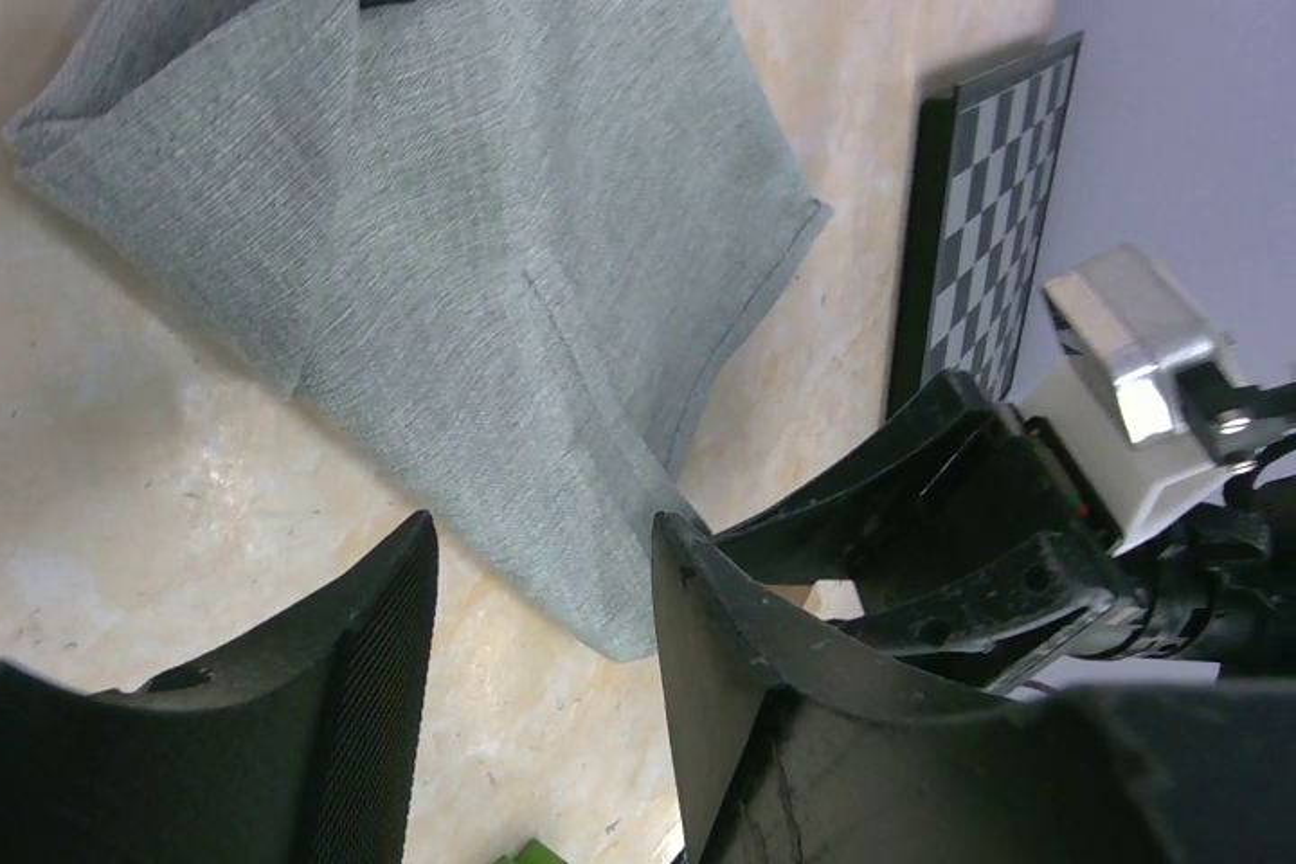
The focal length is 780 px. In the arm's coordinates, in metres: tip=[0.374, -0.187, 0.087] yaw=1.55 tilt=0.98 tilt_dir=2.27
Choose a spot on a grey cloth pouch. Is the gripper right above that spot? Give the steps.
Grey cloth pouch: at (461, 197)
Going straight down, the gripper lands at: (332, 454)
Gap right in the picture ≈ 0.029 m
Gap up in the picture ≈ 0.063 m
Picture right, in the arm's axes = (cos(yaw), sin(yaw)) = (cos(1.55), sin(1.55)) = (0.021, 1.000)
Picture up, in the arm's axes = (-sin(yaw), cos(yaw)) = (-1.000, 0.021)
Move = gap right · picture right + gap up · picture up = 0.029 · (0.021, 1.000) + 0.063 · (-1.000, 0.021) = (-0.062, 0.030) m
Target = tip + move = (0.374, -0.187) + (-0.062, 0.030) = (0.312, -0.157) m
Distance to move = √((-0.062)² + 0.030²) = 0.069 m
Lined up (within 0.02 m)? 0.069 ≥ 0.02, so no
